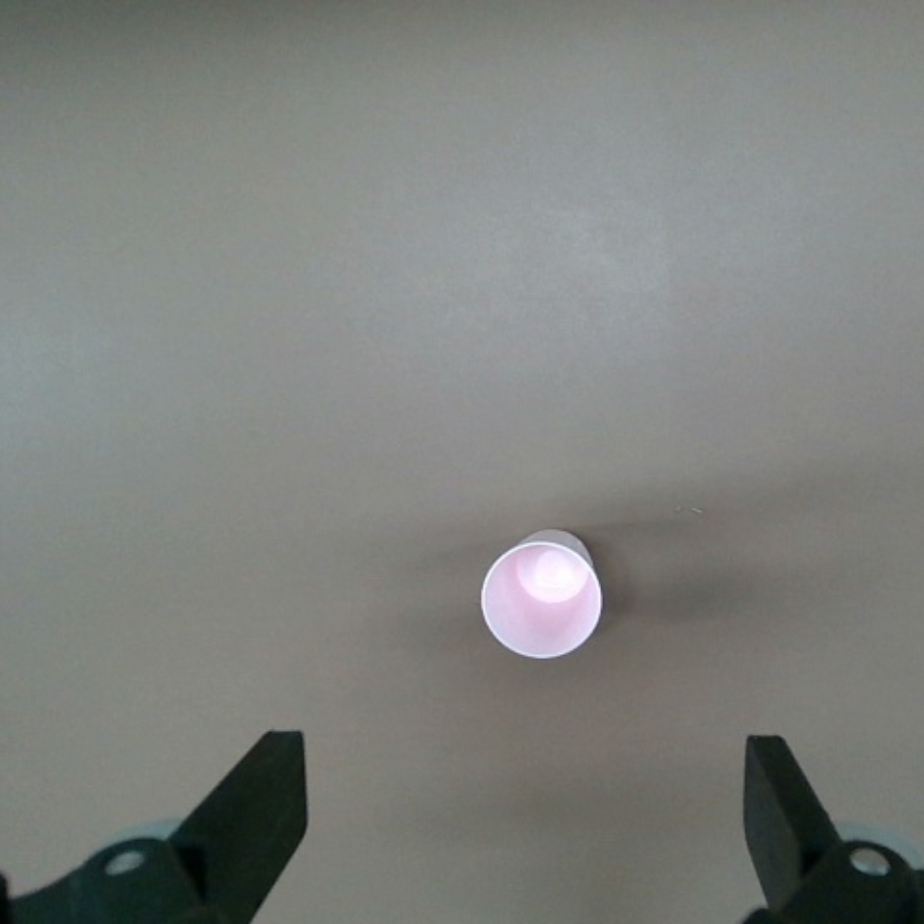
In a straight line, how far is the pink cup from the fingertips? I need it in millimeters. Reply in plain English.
From the end effector fingertips to the pink cup it is 386 mm.
